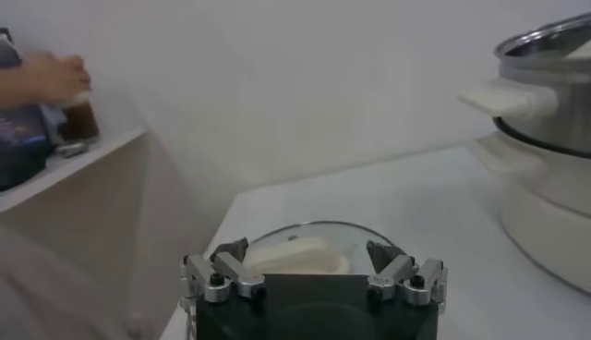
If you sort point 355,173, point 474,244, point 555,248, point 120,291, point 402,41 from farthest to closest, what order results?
point 120,291
point 355,173
point 402,41
point 474,244
point 555,248

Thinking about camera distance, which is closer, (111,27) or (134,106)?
(111,27)

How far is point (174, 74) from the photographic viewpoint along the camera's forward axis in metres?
0.640

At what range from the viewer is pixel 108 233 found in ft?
2.788

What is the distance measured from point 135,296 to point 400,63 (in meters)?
0.994

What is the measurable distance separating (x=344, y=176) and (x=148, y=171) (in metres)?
0.483

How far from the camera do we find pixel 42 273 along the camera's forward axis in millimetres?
953

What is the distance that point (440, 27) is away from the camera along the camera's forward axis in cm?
54.7

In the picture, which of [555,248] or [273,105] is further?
[273,105]

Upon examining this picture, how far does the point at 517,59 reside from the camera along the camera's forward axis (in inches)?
10.02

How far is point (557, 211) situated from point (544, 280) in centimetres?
8.5

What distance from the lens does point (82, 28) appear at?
0.623 metres

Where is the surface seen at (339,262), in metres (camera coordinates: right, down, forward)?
(0.051, 0.111, 0.367)

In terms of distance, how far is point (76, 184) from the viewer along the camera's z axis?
0.792 metres

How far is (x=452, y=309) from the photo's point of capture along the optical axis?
0.308m

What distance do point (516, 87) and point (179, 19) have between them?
0.583m

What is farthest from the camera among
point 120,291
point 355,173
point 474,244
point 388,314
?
point 120,291

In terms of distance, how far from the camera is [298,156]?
681 mm

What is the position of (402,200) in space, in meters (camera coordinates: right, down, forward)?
(0.174, 0.047, 0.502)

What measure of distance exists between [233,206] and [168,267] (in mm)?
385

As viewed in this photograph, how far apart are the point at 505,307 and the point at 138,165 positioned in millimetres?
760

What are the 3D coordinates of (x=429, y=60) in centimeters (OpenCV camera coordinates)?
(25.1, -20.9, 57.0)

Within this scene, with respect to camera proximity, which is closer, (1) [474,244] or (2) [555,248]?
(2) [555,248]
